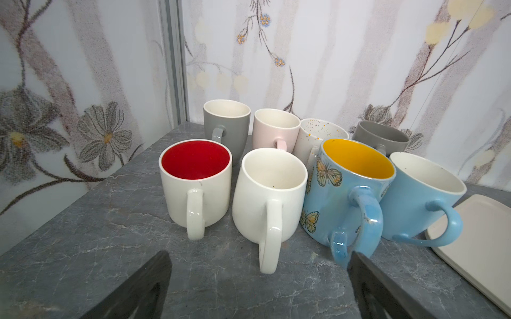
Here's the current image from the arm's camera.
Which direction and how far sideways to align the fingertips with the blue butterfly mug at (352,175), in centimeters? Right: 9.1 centimeters.
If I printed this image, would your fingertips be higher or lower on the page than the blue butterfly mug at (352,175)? Lower.
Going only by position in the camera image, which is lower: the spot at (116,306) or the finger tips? The spot at (116,306).
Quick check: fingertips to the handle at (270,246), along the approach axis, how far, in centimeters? Roughly 5.0 centimeters.
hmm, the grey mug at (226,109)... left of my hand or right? Left.
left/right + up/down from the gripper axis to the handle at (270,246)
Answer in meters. Right: 0.010 meters, down: 0.054 meters.
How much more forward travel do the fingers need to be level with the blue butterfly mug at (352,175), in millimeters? Roughly 87 millimeters.
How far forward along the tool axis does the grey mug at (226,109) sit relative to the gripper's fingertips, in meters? Roughly 0.276 meters.
